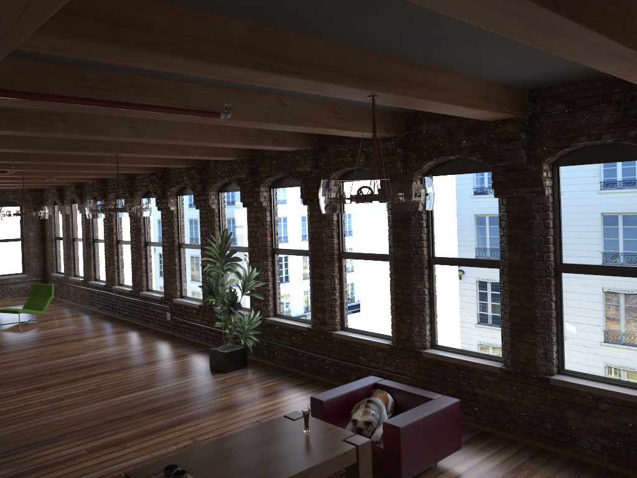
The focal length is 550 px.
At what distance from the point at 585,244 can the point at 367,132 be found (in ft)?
7.79

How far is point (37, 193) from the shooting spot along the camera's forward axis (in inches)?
639

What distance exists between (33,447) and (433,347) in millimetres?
4375

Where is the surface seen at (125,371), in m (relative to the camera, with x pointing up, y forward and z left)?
(-2.36, 8.23, 2.88)

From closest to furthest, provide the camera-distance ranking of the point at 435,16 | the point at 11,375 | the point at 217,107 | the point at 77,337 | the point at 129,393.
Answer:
1. the point at 435,16
2. the point at 217,107
3. the point at 129,393
4. the point at 11,375
5. the point at 77,337

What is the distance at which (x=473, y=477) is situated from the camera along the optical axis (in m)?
4.73

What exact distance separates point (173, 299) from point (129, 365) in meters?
2.16

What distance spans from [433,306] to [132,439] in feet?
11.7

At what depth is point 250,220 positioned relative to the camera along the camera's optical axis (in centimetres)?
863

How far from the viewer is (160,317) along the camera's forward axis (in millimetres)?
11017

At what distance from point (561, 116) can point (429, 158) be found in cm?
147

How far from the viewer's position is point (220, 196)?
9557mm

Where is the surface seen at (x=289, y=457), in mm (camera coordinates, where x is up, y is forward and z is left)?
(-1769, 4004, 210)

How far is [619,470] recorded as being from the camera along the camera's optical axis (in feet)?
15.5

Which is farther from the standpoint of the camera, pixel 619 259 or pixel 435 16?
pixel 619 259

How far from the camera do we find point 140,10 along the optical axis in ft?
8.54

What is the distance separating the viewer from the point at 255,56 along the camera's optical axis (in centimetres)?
305

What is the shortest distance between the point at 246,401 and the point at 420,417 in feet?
9.53

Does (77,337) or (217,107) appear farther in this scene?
(77,337)

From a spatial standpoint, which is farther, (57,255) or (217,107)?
(57,255)

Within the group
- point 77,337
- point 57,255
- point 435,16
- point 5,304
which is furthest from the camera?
point 57,255

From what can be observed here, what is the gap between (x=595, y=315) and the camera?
16.4ft

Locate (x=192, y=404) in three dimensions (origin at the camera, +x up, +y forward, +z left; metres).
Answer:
(-2.33, 6.72, 1.54)
